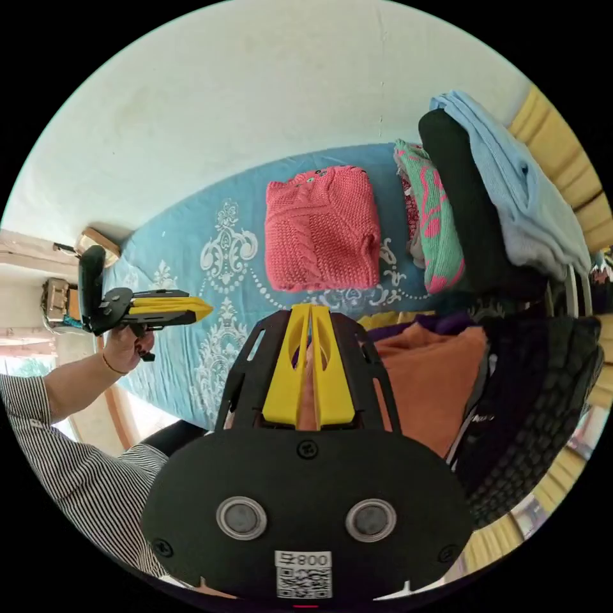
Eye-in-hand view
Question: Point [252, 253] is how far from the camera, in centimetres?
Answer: 54.9 centimetres

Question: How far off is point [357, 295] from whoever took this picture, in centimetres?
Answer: 44.6 centimetres

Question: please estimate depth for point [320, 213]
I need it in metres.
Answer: 0.373 metres

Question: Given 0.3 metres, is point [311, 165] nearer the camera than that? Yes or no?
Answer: no

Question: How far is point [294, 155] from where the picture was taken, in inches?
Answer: 21.1 inches

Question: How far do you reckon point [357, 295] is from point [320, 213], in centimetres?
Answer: 22.0 centimetres

